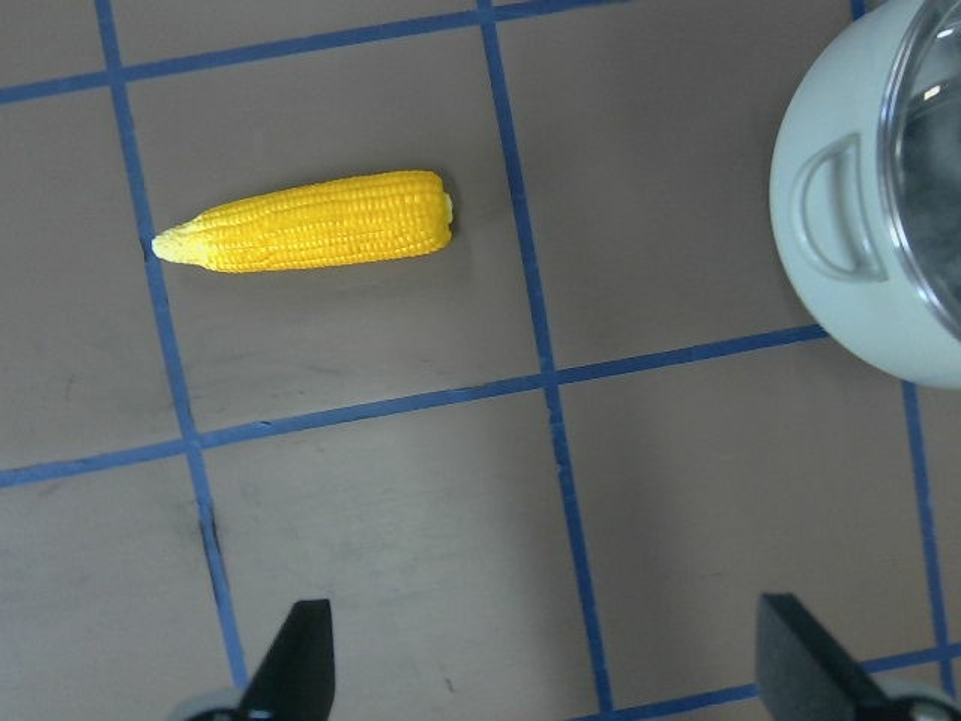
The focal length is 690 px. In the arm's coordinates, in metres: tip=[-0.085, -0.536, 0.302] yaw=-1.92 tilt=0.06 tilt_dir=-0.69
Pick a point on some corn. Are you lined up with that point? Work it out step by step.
Corn: at (385, 217)
Spot straight below the gripper: (495, 426)
Error right in the picture ≈ -0.066 m
Error up in the picture ≈ 0.130 m
Picture right, in the arm's axes = (cos(yaw), sin(yaw)) = (cos(-1.92), sin(-1.92)) = (-0.342, -0.940)
Picture up, in the arm's axes = (-sin(yaw), cos(yaw)) = (0.940, -0.342)
Move = error right · picture right + error up · picture up = -0.066 · (-0.342, -0.940) + 0.130 · (0.940, -0.342) = (0.145, 0.018) m
Target = tip + move = (-0.085, -0.536) + (0.145, 0.018) = (0.060, -0.518) m
Distance to move = √(0.145² + 0.018²) = 0.146 m
Lined up (within 0.02 m)? 0.146 ≥ 0.02, so no
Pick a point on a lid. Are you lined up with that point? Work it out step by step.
Lid: at (919, 149)
Spot straight below the gripper: (495, 426)
Error right in the picture ≈ 0.259 m
Error up in the picture ≈ 0.172 m
Picture right, in the arm's axes = (cos(yaw), sin(yaw)) = (cos(-1.92), sin(-1.92)) = (-0.342, -0.940)
Picture up, in the arm's axes = (-sin(yaw), cos(yaw)) = (0.940, -0.342)
Move = error right · picture right + error up · picture up = 0.259 · (-0.342, -0.940) + 0.172 · (0.940, -0.342) = (0.073, -0.302) m
Target = tip + move = (-0.085, -0.536) + (0.073, -0.302) = (-0.012, -0.838) m
Distance to move = √(0.073² + (-0.302)²) = 0.311 m
Lined up (within 0.02 m)? 0.311 ≥ 0.02, so no
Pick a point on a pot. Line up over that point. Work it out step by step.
Pot: at (865, 168)
Spot straight below the gripper: (495, 426)
Error right in the picture ≈ 0.178 m
Error up in the picture ≈ 0.142 m
Picture right, in the arm's axes = (cos(yaw), sin(yaw)) = (cos(-1.92), sin(-1.92)) = (-0.342, -0.940)
Picture up, in the arm's axes = (-sin(yaw), cos(yaw)) = (0.940, -0.342)
Move = error right · picture right + error up · picture up = 0.178 · (-0.342, -0.940) + 0.142 · (0.940, -0.342) = (0.073, -0.216) m
Target = tip + move = (-0.085, -0.536) + (0.073, -0.216) = (-0.012, -0.752) m
Distance to move = √(0.073² + (-0.216)²) = 0.228 m
Lined up to begin with (within 0.02 m)? 0.228 ≥ 0.02, so no
